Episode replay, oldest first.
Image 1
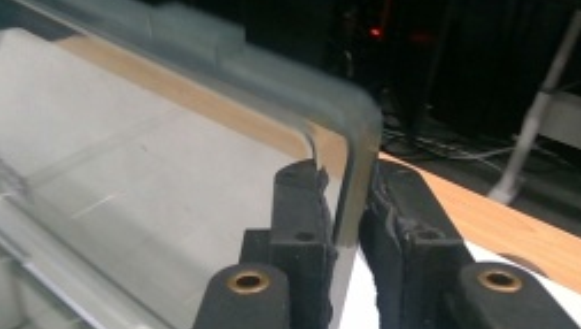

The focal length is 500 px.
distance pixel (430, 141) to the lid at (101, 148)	183 cm
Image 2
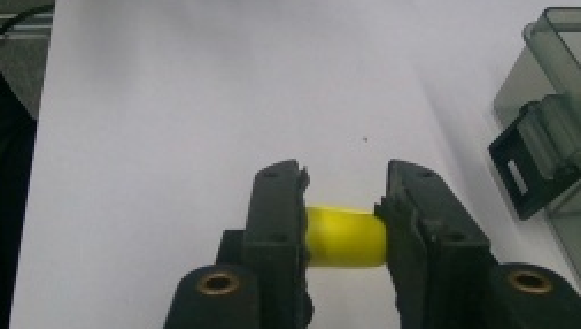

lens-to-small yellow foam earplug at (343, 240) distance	9 cm
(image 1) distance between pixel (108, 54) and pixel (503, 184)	164 cm
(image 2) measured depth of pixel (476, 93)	19 cm
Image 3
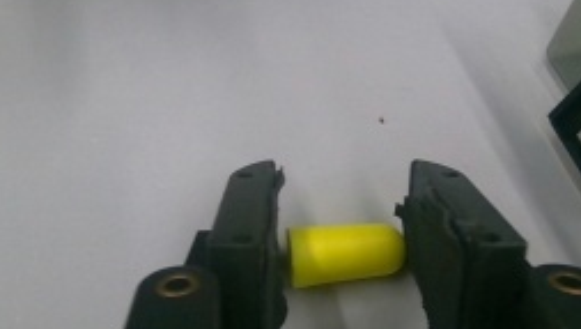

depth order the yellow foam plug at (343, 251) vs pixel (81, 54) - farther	pixel (81, 54)
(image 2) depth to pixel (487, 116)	18 cm
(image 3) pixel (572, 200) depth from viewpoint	12 cm
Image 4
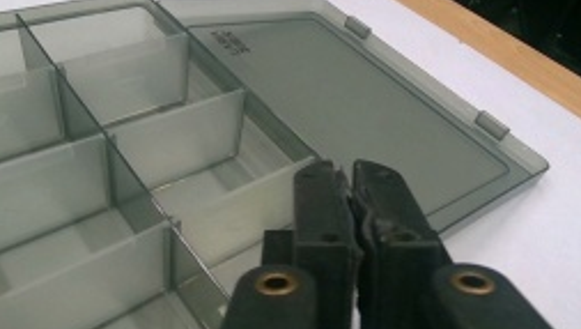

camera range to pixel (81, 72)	22 cm
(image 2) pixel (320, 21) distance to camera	21 cm
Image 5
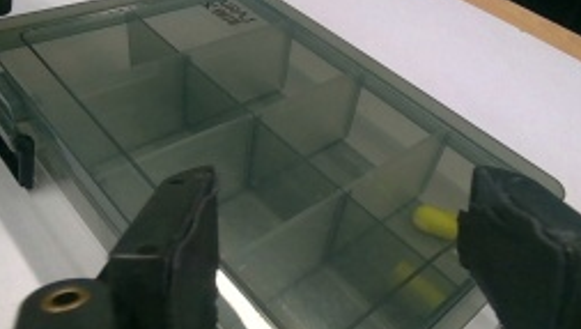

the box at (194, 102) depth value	22 cm
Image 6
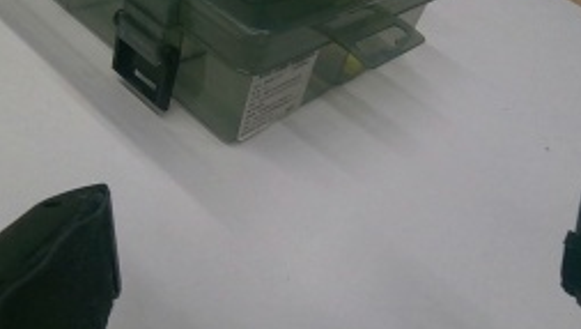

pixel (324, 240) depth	16 cm
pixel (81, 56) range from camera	19 cm
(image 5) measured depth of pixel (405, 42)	34 cm
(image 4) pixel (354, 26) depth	35 cm
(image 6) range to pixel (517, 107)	25 cm
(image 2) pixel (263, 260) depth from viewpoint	7 cm
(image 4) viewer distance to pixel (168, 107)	27 cm
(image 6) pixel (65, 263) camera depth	7 cm
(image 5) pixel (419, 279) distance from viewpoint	14 cm
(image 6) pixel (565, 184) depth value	21 cm
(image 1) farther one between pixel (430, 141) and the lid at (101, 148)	pixel (430, 141)
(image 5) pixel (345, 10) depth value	37 cm
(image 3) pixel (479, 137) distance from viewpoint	13 cm
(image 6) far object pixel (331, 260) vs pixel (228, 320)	pixel (331, 260)
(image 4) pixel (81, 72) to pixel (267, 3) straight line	16 cm
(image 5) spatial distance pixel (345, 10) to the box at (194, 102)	19 cm
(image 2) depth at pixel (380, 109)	18 cm
